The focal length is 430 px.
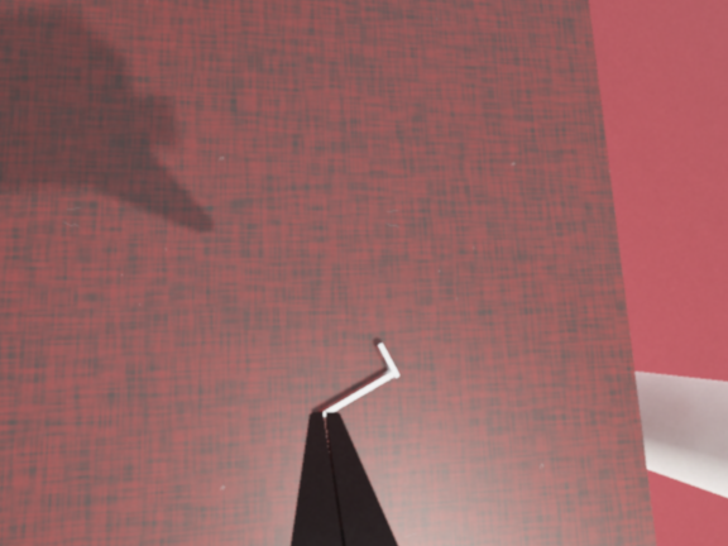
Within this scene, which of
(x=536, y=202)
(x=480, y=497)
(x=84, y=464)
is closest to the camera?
(x=84, y=464)

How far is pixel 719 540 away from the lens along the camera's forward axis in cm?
123.5

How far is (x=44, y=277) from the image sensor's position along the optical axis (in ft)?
0.750

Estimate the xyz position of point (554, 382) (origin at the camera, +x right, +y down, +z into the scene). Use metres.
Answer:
(0.121, 0.070, 0.304)

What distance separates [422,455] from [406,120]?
21.7 cm

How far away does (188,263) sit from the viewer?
9.90 inches

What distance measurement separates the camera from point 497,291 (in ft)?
0.991

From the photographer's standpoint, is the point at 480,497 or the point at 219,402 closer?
the point at 219,402

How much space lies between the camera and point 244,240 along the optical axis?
0.262 meters

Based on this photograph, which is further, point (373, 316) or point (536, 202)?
point (536, 202)

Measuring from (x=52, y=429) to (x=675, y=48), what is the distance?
1764 mm

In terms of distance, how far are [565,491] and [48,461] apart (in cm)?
31.0

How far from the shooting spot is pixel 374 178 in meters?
0.290

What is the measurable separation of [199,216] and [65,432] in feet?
0.476

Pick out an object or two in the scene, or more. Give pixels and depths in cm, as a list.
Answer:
- hex key (369, 384): 26.7 cm

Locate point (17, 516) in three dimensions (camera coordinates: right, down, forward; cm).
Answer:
(-18.8, 13.2, 21.1)

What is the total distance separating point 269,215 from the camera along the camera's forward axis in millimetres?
268

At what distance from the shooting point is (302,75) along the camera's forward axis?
286 millimetres
